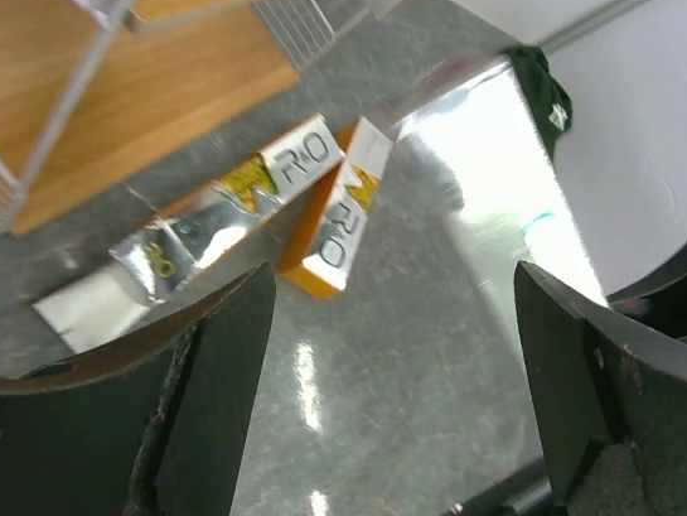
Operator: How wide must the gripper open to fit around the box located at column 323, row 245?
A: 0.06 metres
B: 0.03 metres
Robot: A: 0.06 metres
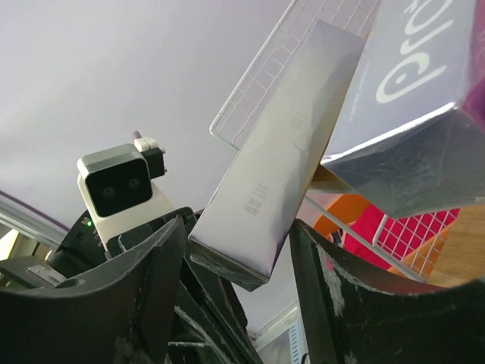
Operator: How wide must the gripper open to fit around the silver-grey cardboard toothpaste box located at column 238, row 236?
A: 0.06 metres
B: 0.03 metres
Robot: B: 0.03 metres
